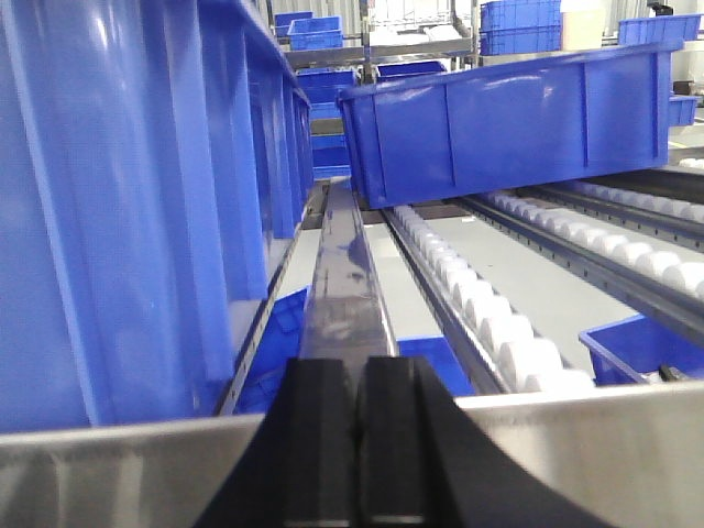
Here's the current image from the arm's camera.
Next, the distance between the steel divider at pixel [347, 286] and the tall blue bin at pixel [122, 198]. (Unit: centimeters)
15.9 centimeters
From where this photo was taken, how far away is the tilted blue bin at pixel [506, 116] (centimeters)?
74.5 centimeters
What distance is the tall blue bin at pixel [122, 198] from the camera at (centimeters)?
16.9 centimeters
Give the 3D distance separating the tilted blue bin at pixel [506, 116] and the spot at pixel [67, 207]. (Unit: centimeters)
67.3 centimeters
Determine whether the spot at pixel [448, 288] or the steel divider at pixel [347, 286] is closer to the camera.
The steel divider at pixel [347, 286]
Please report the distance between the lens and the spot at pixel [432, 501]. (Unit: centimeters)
7.5 centimeters
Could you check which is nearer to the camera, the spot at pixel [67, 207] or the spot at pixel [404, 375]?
The spot at pixel [404, 375]
